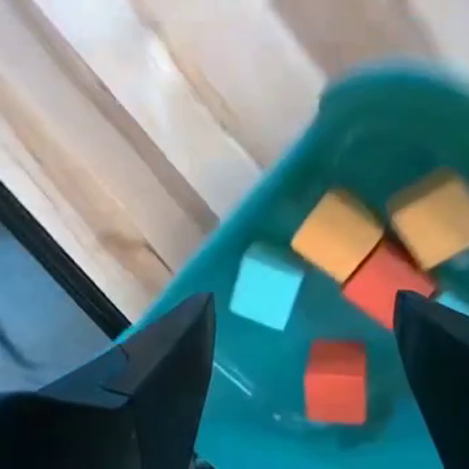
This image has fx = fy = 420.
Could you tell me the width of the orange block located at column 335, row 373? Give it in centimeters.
2.9
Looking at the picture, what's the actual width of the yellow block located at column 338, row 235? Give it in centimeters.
3.0
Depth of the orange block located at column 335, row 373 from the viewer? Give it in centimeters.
20.5
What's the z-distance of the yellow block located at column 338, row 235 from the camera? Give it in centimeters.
17.4
